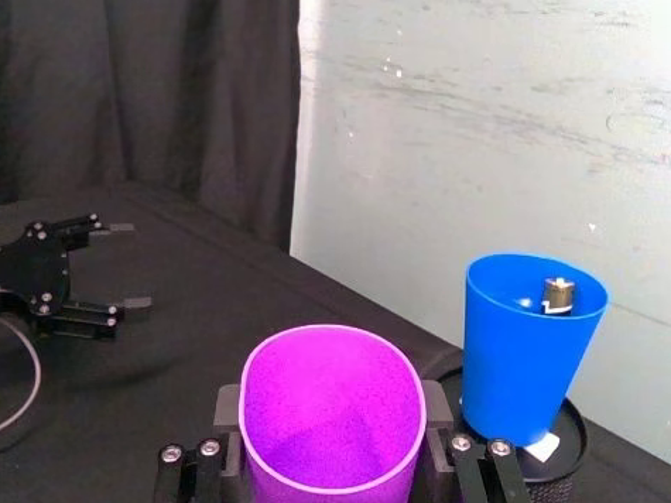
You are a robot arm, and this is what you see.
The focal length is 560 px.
Let me know the depth of the purple cup near 332,396. (in centimeters) Reply in plain English. The camera is 16.7cm from the purple cup near 332,396.
Please tell me how long the blue cup near 523,351 is. (in centimeters) Reply in plain English. Around 9.2cm, longest side.
need distance the purple cup near 332,396 to the blue cup near 523,351
(in centimeters) Reply in plain English. Somewhere around 11.7cm.
